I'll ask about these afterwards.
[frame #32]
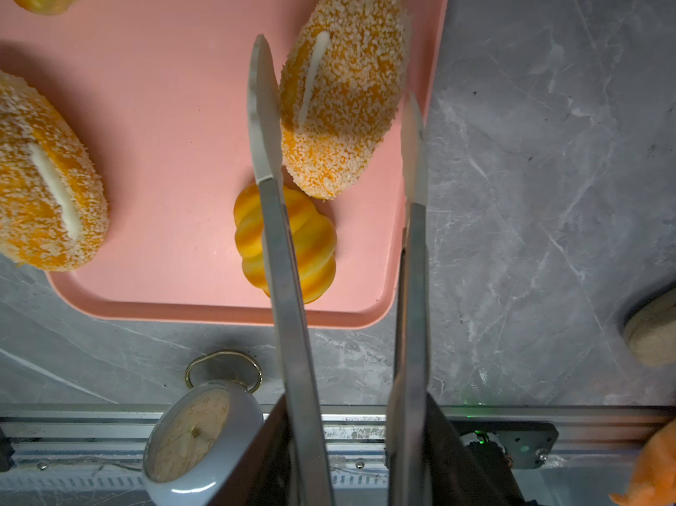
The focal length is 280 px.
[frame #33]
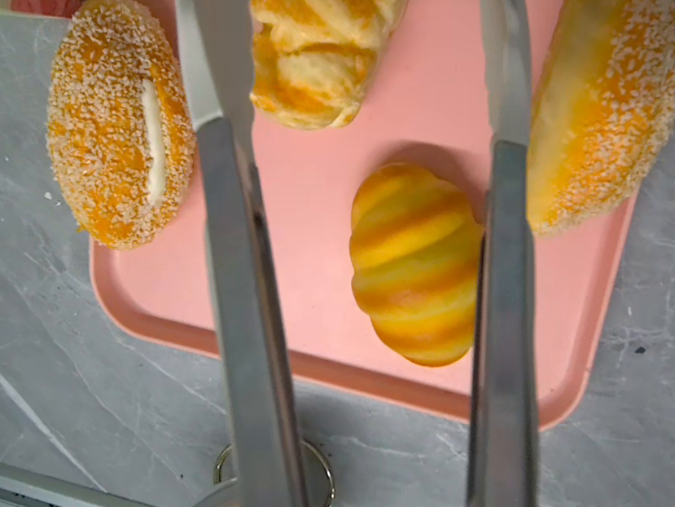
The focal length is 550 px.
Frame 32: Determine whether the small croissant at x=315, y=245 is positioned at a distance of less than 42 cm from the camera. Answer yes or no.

Yes

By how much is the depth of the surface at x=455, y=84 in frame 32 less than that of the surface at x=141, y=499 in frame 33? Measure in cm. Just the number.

19

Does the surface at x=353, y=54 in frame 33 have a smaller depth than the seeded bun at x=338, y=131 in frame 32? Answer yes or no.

No

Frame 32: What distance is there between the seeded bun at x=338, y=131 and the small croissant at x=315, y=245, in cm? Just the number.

7

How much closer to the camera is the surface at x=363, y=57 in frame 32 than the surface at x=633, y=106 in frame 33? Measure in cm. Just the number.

5

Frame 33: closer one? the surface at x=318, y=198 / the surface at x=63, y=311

surface at x=318, y=198

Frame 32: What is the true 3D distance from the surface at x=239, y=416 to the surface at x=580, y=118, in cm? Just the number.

33

